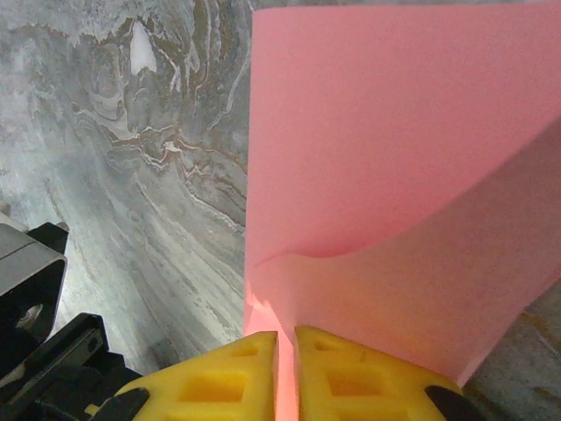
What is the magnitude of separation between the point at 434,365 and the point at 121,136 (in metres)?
0.148

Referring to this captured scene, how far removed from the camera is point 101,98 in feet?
0.572

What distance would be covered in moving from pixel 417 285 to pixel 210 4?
8.7cm

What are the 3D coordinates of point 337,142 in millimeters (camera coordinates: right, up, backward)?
(11, 13, -74)

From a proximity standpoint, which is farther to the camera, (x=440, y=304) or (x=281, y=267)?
(x=281, y=267)

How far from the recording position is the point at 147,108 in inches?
5.52

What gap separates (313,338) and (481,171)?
0.160 feet

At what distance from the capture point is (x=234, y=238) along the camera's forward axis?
4.45 inches

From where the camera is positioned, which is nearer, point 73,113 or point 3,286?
point 3,286

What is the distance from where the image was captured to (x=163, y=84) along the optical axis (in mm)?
127

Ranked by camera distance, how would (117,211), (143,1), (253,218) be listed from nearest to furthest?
(253,218)
(143,1)
(117,211)

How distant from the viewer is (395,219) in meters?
0.068

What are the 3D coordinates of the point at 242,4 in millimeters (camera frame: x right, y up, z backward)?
(-9, 50, -91)

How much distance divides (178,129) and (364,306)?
0.084 m

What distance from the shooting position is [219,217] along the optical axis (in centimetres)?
11.7

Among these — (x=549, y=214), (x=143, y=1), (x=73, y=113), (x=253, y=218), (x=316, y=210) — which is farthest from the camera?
(x=73, y=113)

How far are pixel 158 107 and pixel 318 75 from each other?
0.079 metres

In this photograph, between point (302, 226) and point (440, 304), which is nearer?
point (440, 304)

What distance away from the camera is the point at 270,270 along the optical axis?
97 millimetres

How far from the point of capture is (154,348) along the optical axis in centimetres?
18.6

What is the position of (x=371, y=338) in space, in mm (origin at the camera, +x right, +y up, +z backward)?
(18, -26, -77)

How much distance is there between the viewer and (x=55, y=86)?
0.230 meters

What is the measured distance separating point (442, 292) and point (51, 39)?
248mm
